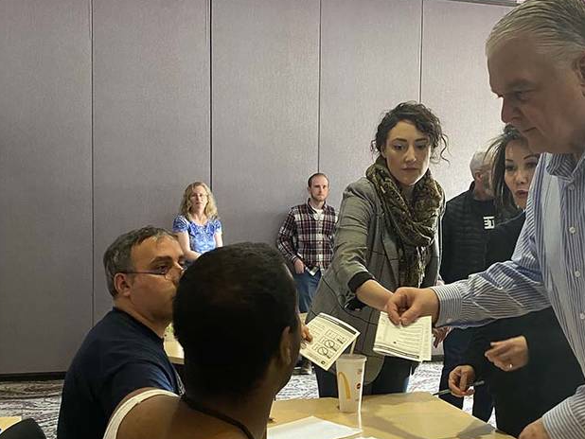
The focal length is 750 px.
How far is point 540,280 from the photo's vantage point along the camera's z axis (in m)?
1.73

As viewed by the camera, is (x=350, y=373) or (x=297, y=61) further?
(x=297, y=61)

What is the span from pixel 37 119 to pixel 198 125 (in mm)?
1265

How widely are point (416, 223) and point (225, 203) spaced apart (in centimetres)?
396

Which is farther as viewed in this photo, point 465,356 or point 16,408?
point 16,408

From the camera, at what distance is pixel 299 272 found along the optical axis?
6.25 meters

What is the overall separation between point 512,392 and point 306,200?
4.53 metres

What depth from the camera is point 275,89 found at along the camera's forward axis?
6.53 m

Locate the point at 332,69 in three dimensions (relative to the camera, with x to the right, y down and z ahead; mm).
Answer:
(356, -1314, 6682)

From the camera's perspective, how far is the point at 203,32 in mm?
6396

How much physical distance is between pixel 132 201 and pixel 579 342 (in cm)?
514

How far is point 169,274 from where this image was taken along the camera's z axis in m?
2.15

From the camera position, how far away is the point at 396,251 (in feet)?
8.54

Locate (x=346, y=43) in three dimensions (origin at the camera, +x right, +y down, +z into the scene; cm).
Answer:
(48, -155, 670)

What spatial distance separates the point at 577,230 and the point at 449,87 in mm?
5723

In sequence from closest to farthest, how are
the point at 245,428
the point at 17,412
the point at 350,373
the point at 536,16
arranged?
the point at 245,428
the point at 536,16
the point at 350,373
the point at 17,412

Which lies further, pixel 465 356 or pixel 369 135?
pixel 369 135

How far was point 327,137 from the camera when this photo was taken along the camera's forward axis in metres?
6.67

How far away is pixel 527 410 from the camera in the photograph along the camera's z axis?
6.88 feet

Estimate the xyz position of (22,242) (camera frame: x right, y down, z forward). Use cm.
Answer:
(-214, 19, 605)

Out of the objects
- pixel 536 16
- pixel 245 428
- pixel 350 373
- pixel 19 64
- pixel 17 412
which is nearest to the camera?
pixel 245 428

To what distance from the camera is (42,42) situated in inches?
240

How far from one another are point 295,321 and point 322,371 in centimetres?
157
